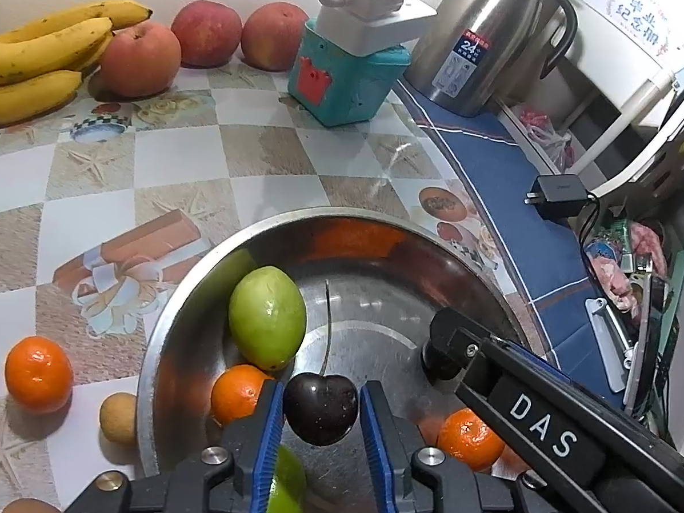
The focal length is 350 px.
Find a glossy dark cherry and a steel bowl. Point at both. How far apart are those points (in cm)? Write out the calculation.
Glossy dark cherry: at (321, 408), depth ≈ 11.2 cm
Steel bowl: at (175, 329), depth ≈ 14.8 cm
Offset across the image ≈ 6.8 cm
Depth offset = 14.8 - 11.2 = 3.6 cm
Distance = √(offset across the image² + depth offset²) = √(6.8² + 3.6²) = 7.7 cm
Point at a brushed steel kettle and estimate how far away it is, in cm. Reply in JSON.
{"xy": [484, 49], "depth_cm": 31.4}
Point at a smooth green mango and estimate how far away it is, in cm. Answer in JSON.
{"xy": [267, 317], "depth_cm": 16.1}
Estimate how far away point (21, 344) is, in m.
0.120
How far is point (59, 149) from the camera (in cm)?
19.5
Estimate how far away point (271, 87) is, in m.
0.299
